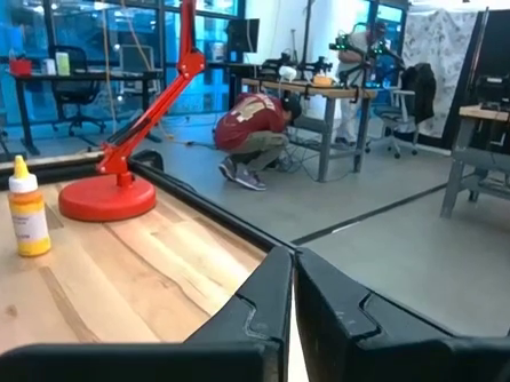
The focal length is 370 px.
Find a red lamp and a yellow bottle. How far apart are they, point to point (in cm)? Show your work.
Red lamp: at (113, 196), depth ≈ 58.1 cm
Yellow bottle: at (25, 196), depth ≈ 42.5 cm
Difference in the image plane ≈ 4.0 cm
Depth difference = 58.1 - 42.5 = 15.6 cm
Distance = √(difference in the image plane² + depth difference²) = √(4.0² + 15.6²) = 16.1 cm
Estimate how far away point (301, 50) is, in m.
3.367
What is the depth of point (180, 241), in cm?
50.5
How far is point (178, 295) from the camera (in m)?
0.398
